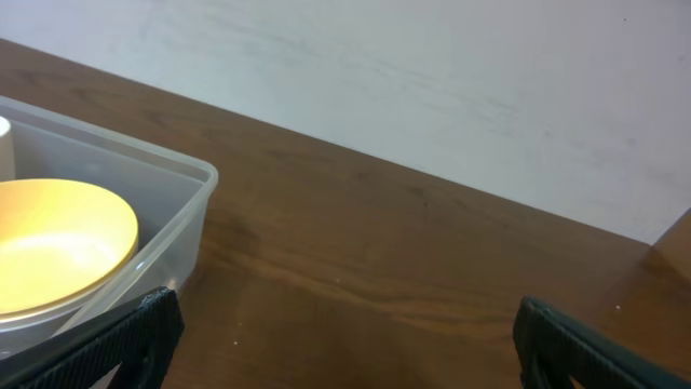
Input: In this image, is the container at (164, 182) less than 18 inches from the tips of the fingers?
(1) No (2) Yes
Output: (2) Yes
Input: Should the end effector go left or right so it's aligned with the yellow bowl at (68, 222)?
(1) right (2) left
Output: (2) left
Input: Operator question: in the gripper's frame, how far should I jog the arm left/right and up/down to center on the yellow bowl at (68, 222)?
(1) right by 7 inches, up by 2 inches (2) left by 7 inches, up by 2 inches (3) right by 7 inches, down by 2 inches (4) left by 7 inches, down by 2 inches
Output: (4) left by 7 inches, down by 2 inches
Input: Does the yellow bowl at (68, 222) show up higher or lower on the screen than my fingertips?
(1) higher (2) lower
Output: (1) higher
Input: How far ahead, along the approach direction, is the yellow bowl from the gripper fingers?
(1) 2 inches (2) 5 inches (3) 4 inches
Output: (2) 5 inches
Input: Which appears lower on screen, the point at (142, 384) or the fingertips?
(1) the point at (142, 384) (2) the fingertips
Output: (1) the point at (142, 384)
